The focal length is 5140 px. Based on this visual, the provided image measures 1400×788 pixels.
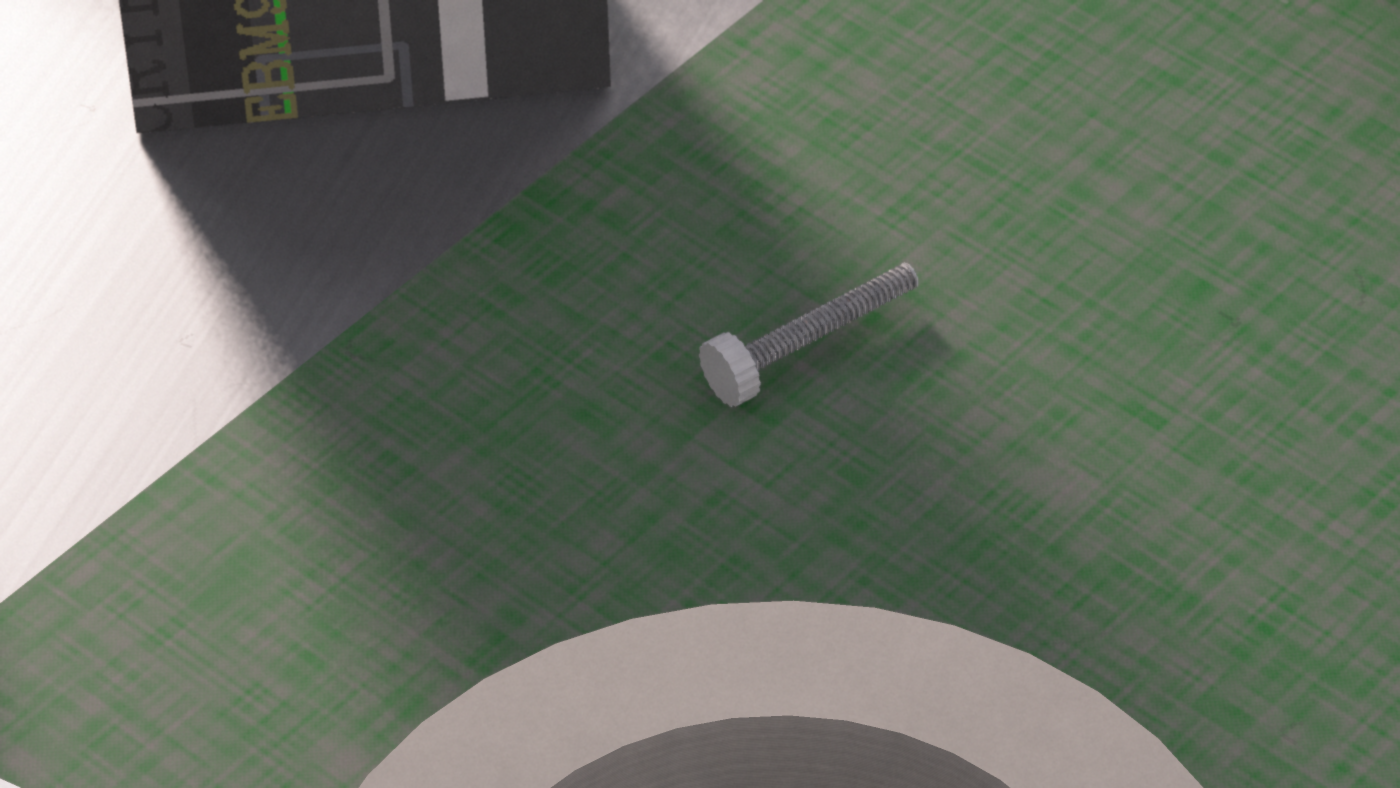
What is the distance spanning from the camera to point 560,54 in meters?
0.733

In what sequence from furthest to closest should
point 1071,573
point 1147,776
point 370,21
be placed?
point 370,21 → point 1071,573 → point 1147,776

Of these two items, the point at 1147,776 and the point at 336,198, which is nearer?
the point at 1147,776

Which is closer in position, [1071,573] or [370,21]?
[1071,573]

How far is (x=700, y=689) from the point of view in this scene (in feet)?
1.963

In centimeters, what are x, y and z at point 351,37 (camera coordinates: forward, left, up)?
(72.5, 4.9, 5.0)

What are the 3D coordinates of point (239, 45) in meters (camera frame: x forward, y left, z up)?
(0.724, 0.065, 0.049)

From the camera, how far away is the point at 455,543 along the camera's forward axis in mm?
679

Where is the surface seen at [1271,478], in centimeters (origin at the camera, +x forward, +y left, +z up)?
(68.5, -7.6, -1.1)

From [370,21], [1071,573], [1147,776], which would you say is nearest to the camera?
[1147,776]

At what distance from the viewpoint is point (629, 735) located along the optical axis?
594 millimetres

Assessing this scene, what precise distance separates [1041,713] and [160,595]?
0.445 feet

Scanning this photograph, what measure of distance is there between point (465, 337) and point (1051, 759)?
5.69 inches

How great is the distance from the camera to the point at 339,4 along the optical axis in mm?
720

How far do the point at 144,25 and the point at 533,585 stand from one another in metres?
0.105

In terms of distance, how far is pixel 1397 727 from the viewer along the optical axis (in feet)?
2.148

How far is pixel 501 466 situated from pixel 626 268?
4.1 cm

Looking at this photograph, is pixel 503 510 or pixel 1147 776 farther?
pixel 503 510

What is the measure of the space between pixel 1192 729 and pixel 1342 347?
7.2 cm

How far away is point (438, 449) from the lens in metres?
0.691

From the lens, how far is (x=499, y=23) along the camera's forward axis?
28.62 inches

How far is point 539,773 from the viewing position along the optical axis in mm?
590

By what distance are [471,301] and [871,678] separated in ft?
0.428
